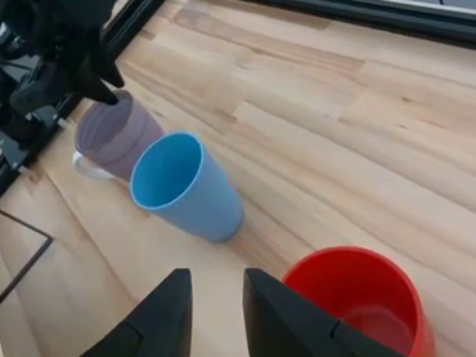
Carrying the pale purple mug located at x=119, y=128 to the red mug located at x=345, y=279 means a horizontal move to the right in the frame.
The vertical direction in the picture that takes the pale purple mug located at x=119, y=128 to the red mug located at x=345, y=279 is down.
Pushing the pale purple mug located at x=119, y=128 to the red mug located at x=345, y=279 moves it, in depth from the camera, closer
